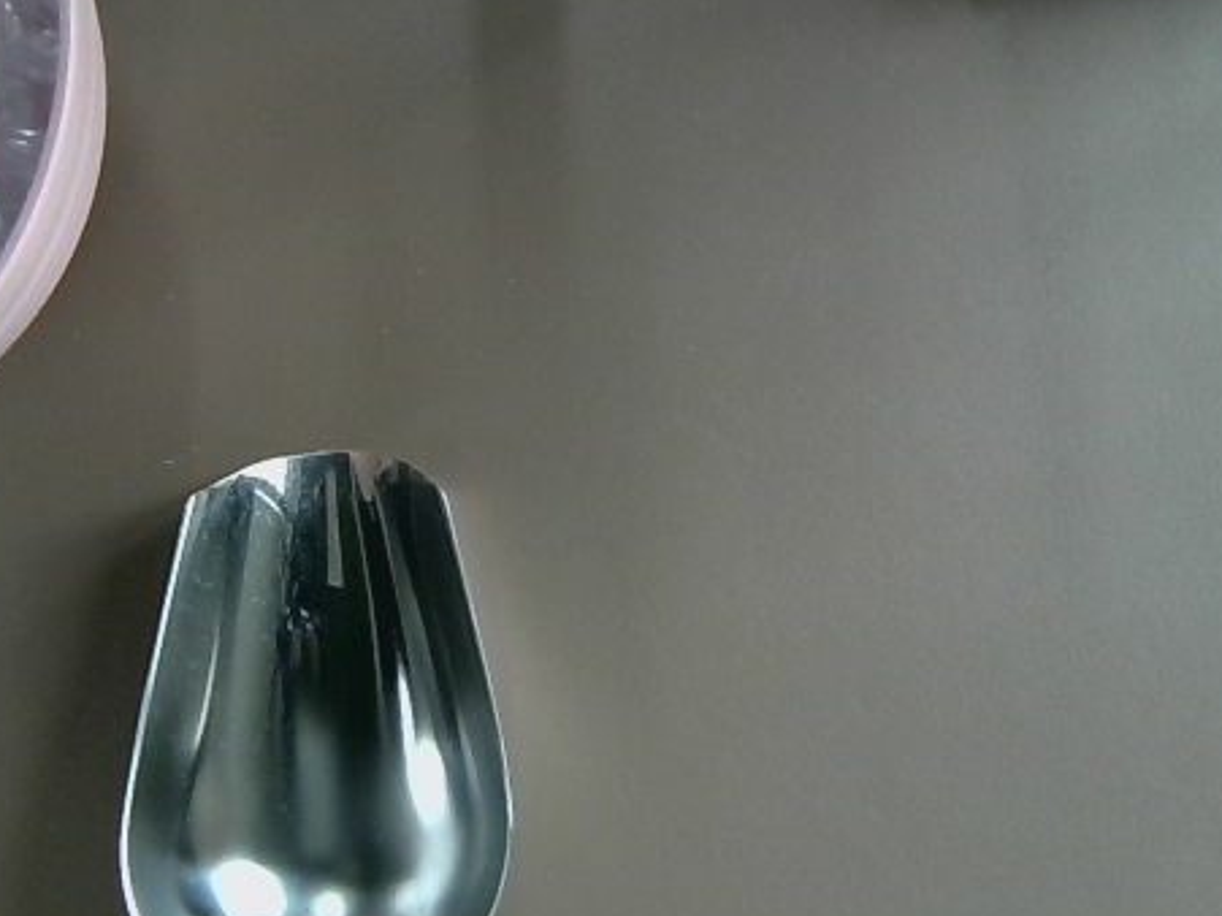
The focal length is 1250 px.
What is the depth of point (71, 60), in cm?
26.8
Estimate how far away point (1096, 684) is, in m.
0.350
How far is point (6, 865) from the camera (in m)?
0.355
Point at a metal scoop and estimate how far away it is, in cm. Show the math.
Position in the image: (318, 817)
Edges: (131, 777), (505, 777)
Span in pixels = 505 - 131 = 374 px
Physical span ≈ 9.6 cm
Distance from the camera = focal length × physical span / span in pixels = 1250 × 9.6 / 374 = 32.1 cm
